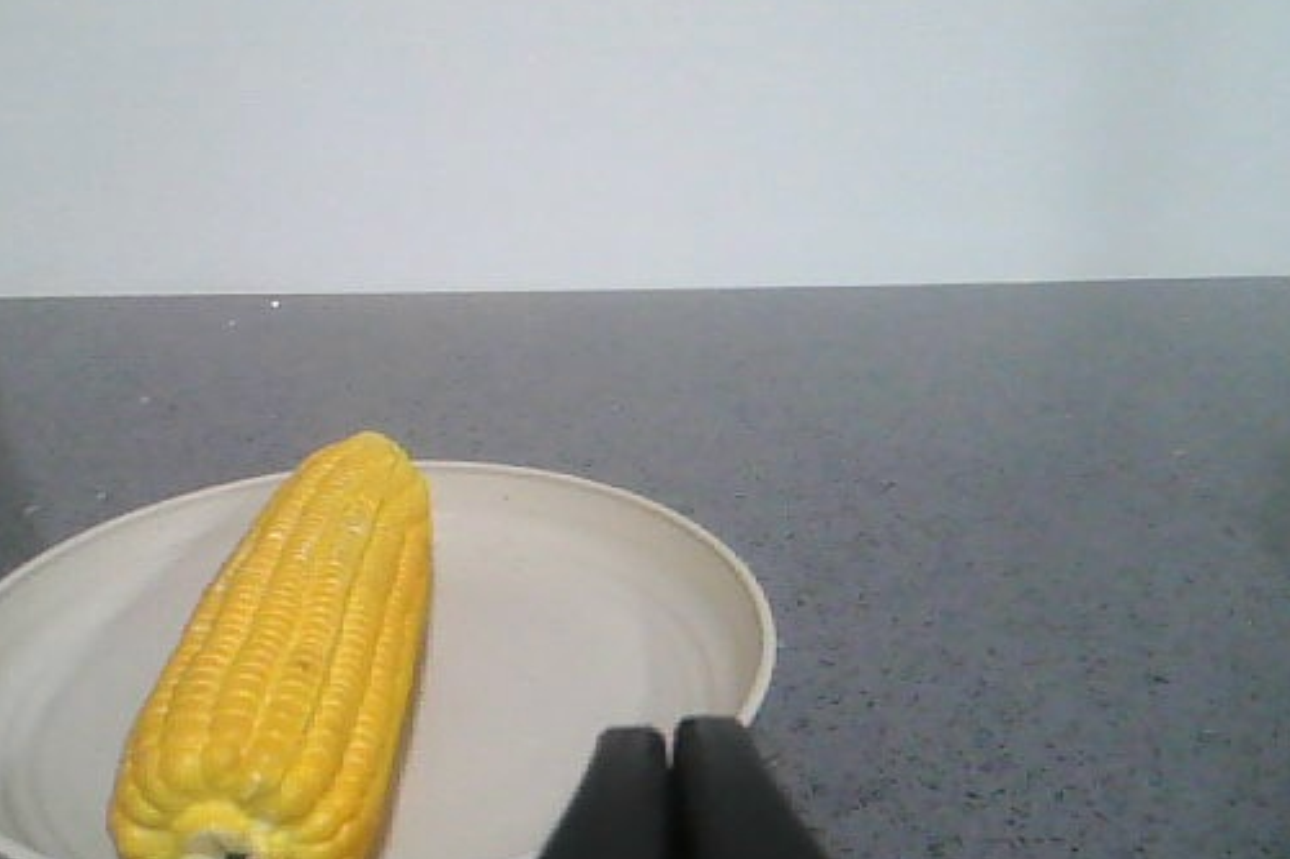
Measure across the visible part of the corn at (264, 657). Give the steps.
Actual span: about 4.9 cm
Edge pixels: (182, 639), (411, 692)
Span in the image = sqrt((411 - 182)^2 + (692 - 639)^2) = 235 px
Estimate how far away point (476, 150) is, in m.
0.665
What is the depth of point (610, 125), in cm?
66.8
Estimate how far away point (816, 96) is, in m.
0.677
